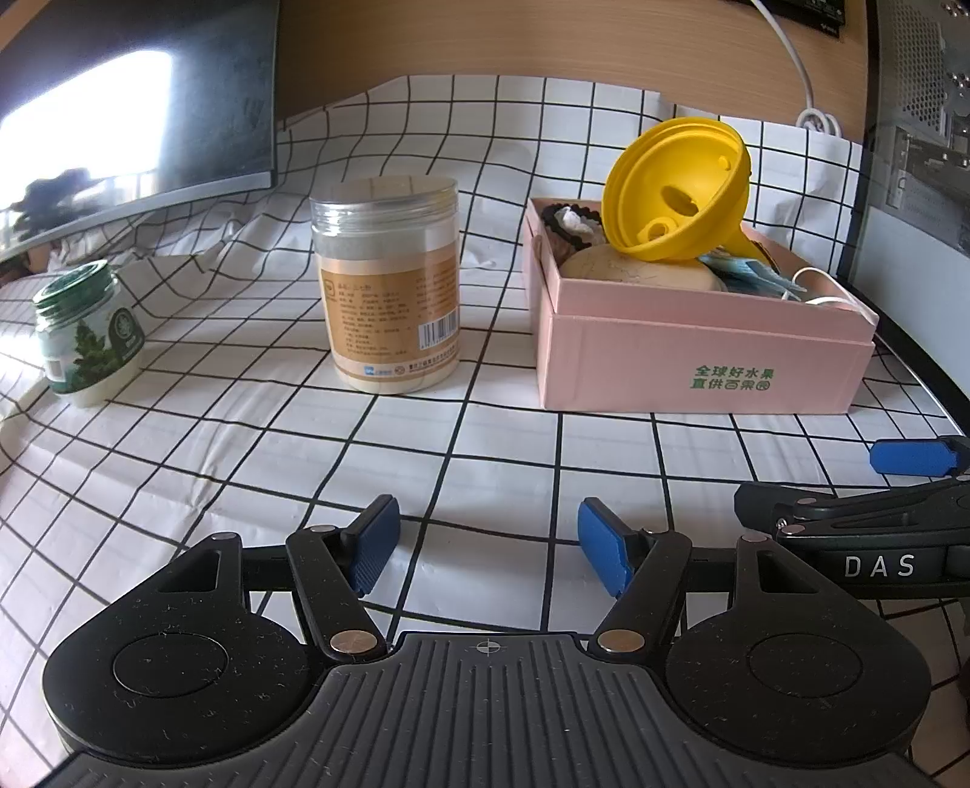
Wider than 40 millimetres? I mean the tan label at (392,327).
yep
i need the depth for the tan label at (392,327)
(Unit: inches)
The camera is separated from the tan label at (392,327) by 8.2 inches.
